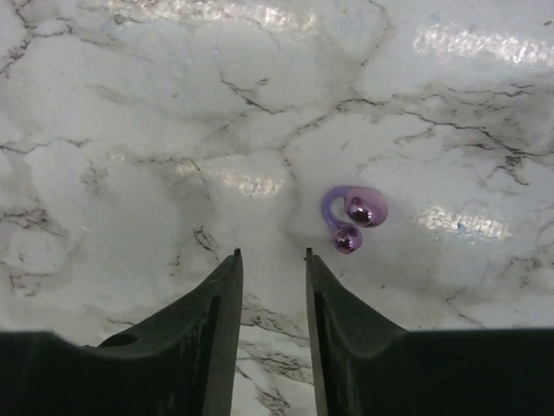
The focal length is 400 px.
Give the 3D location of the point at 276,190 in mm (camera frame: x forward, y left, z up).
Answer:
(176, 0, 8)

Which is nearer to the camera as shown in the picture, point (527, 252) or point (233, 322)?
point (233, 322)

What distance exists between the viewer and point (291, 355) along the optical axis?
0.202 metres

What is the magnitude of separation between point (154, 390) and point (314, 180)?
0.408 ft

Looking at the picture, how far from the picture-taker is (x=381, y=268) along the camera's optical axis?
0.177 m

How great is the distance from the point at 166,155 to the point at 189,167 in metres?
0.012

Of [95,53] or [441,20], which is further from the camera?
[95,53]

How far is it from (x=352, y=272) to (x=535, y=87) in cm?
10.3

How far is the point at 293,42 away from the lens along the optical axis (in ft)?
0.512

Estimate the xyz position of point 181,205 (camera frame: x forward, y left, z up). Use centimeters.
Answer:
(18.9, 4.5, 0.1)

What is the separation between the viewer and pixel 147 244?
7.85 inches

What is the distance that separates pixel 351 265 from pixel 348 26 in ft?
0.327

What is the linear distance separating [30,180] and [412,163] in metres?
0.184

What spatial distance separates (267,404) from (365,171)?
13.9cm

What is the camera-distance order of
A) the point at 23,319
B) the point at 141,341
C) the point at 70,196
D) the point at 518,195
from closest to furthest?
the point at 141,341 < the point at 518,195 < the point at 70,196 < the point at 23,319

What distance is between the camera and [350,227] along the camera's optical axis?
0.172m

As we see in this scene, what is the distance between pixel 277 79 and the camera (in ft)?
0.531

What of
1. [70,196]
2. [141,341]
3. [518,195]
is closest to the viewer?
[141,341]

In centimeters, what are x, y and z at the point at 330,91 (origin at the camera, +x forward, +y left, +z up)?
(15.9, -2.1, 4.6)

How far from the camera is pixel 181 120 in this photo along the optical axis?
0.577ft

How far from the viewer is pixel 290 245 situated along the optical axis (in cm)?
18.3

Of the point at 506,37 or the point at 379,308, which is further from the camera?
the point at 379,308

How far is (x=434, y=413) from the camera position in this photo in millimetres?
33
